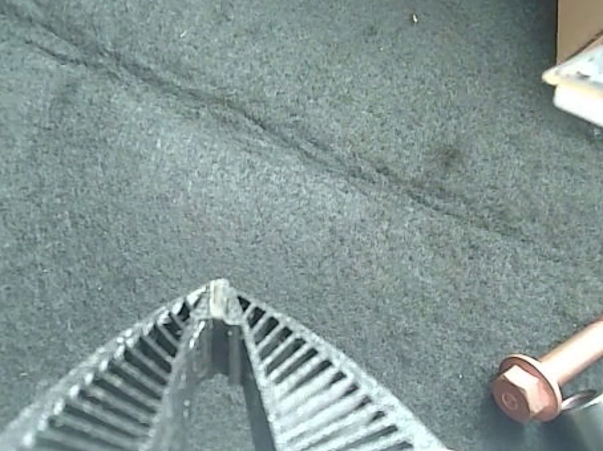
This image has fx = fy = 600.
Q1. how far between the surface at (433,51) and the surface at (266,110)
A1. 7.1 cm

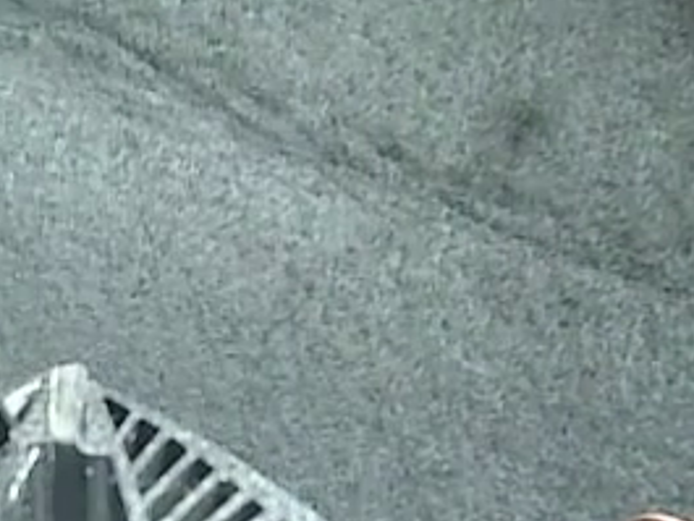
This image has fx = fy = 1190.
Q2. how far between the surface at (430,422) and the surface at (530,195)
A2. 4.4 cm

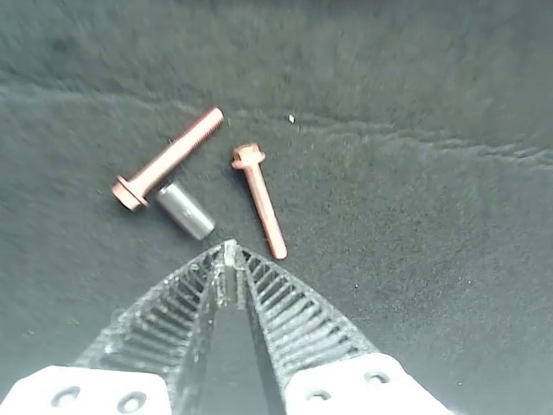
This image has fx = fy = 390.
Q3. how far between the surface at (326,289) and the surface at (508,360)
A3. 17.6 cm

